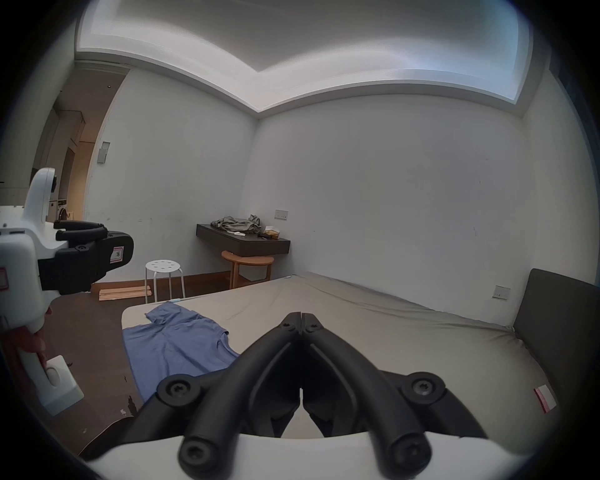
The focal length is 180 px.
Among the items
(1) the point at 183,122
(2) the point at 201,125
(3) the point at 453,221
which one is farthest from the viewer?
(2) the point at 201,125

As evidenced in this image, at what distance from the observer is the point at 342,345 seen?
0.07 meters

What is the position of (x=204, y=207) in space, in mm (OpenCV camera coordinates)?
(-1143, -397, 1913)

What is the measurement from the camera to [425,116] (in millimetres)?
1033

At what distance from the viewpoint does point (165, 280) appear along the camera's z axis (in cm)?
161.6

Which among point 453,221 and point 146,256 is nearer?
point 453,221

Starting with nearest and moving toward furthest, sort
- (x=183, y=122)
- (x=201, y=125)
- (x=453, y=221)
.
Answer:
(x=453, y=221), (x=183, y=122), (x=201, y=125)

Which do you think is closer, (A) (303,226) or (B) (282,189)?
(A) (303,226)

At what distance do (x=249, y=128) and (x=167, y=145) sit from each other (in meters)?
1.17

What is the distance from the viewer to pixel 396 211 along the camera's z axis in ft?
4.10

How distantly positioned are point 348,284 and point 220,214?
172.6cm

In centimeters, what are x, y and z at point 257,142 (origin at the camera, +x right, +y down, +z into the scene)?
(-57.0, -134.1, 215.5)

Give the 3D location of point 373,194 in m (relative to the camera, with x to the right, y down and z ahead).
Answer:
(0.609, -0.380, 1.349)

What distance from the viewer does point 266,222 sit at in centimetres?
202.4

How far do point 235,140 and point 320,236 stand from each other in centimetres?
168.5

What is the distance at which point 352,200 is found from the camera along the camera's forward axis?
4.785 feet

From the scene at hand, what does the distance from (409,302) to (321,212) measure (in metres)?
1.09

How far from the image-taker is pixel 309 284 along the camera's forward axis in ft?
4.42

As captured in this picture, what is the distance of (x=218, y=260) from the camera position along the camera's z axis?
87.25 inches

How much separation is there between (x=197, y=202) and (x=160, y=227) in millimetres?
526

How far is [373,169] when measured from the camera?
134.0 cm

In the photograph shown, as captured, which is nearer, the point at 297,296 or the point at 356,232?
the point at 297,296

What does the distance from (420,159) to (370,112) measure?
664 mm
